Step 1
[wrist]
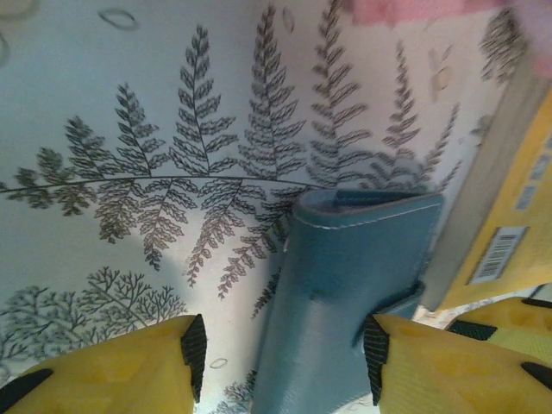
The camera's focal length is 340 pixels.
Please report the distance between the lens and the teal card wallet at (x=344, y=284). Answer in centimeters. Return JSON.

{"answer_cm": 10.3}

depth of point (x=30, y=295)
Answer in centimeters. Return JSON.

{"answer_cm": 7.8}

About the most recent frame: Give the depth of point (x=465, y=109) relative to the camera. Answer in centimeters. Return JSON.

{"answer_cm": 13.4}

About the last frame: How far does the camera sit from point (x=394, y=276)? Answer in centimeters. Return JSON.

{"answer_cm": 12.2}

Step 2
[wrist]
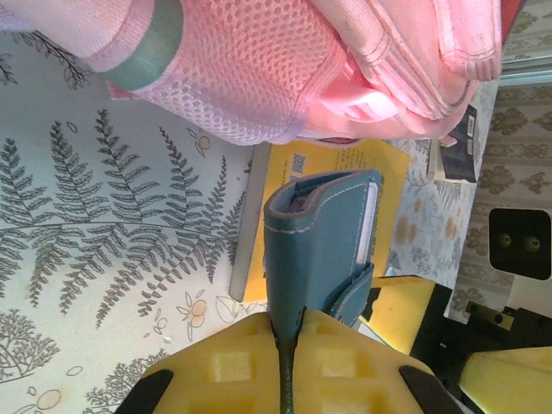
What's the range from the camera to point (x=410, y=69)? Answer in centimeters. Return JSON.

{"answer_cm": 14.7}

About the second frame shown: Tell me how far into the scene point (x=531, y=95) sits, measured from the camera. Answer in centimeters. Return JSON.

{"answer_cm": 75.2}

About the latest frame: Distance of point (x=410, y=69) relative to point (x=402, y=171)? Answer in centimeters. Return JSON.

{"answer_cm": 22.5}

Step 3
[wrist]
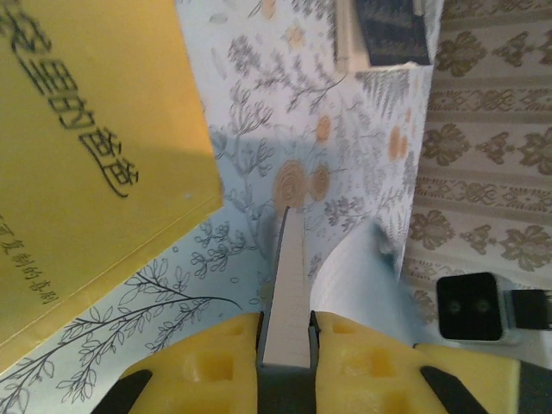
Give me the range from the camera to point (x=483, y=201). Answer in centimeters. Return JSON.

{"answer_cm": 51.6}

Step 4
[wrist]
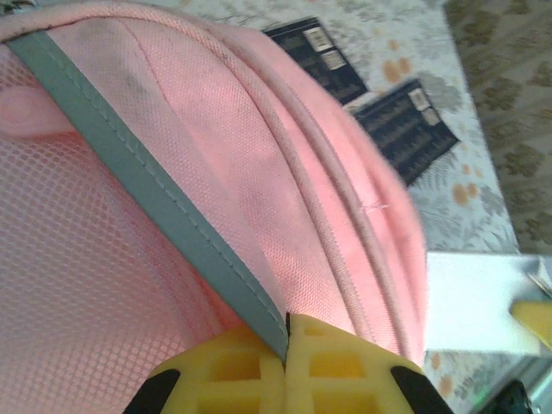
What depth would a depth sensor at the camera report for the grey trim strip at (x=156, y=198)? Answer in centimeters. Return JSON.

{"answer_cm": 7.9}

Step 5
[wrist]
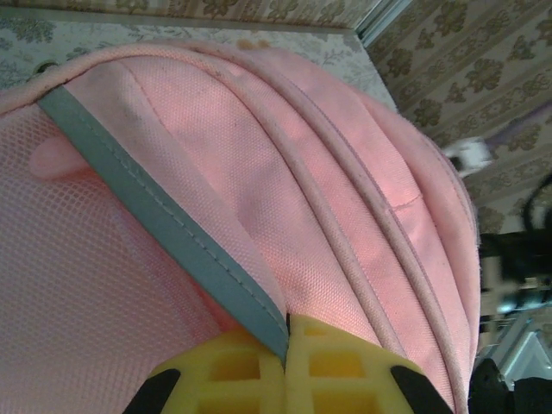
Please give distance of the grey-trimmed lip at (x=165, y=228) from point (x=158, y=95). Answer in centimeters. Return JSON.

{"answer_cm": 4.5}

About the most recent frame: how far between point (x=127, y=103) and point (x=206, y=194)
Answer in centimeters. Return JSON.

{"answer_cm": 3.4}

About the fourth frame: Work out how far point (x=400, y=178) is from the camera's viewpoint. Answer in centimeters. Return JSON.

{"answer_cm": 47.7}

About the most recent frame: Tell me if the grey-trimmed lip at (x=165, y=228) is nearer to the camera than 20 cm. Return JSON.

{"answer": true}

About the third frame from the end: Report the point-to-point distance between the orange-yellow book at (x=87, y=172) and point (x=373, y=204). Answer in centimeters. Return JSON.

{"answer_cm": 30.3}

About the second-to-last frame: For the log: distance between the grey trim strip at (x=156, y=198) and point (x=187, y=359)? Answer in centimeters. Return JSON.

{"answer_cm": 3.6}

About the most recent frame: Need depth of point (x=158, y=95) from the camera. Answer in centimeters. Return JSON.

{"answer_cm": 9.8}

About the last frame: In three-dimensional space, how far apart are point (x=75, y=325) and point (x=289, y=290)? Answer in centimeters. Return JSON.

{"answer_cm": 6.2}

